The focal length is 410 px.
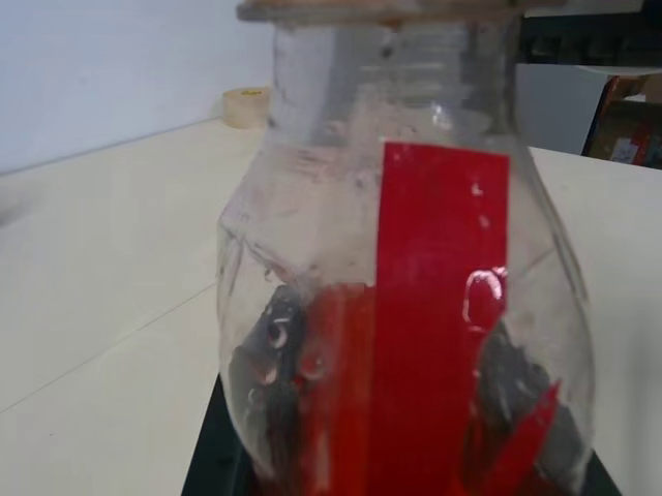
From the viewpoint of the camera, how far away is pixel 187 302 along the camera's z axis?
323 millimetres

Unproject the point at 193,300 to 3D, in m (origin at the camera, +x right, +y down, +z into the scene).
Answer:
(-0.112, 0.039, 0.325)

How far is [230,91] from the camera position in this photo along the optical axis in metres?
0.792

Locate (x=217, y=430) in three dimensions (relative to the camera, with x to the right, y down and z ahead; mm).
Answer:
(-19, 29, 66)

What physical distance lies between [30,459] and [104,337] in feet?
0.301

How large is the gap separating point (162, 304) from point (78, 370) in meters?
0.076

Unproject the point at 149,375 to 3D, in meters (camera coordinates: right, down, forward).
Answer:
(-0.119, 0.081, 0.262)

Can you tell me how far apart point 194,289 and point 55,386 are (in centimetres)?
11.7

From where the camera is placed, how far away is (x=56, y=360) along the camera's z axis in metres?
0.274

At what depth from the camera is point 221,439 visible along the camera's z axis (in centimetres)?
6.5

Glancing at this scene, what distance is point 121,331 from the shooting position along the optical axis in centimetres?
29.8

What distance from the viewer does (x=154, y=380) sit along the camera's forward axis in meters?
0.258

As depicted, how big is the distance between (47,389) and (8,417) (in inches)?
0.90

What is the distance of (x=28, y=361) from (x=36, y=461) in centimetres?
8.6

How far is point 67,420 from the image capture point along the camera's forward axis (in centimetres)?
23.5

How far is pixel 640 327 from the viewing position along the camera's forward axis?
0.293 m

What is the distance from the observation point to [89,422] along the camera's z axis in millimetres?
233

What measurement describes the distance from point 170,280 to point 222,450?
0.312 metres
